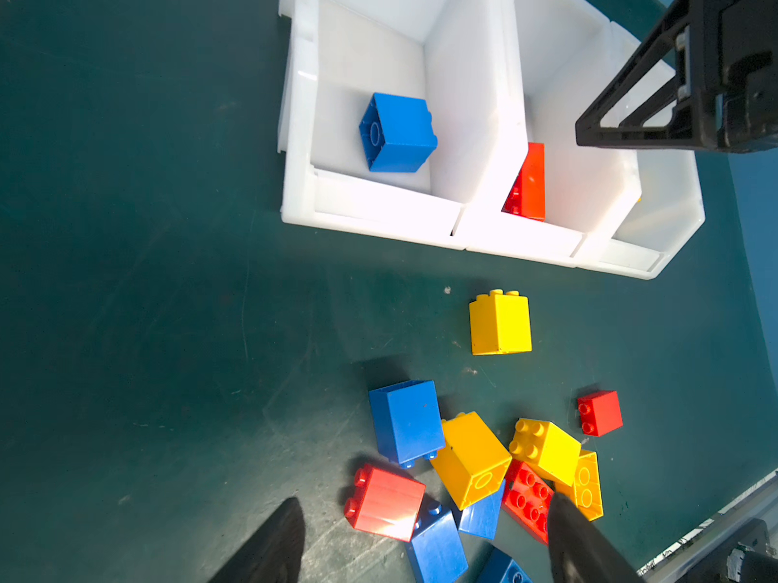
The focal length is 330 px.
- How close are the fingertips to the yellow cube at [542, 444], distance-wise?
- Around 6.8 inches.
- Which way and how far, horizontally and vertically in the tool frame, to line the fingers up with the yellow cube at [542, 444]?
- 3.4 inches right, 4.0 inches down.
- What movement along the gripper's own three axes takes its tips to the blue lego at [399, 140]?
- 0.6 inches left, 3.3 inches up, 6.7 inches forward.
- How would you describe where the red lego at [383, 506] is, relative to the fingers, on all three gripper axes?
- 0.9 inches left, 3.6 inches down, 2.4 inches forward.
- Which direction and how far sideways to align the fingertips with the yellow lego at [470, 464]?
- 1.1 inches right.
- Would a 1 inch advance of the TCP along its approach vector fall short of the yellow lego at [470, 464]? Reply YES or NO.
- YES.
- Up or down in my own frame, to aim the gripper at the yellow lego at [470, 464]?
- Down.
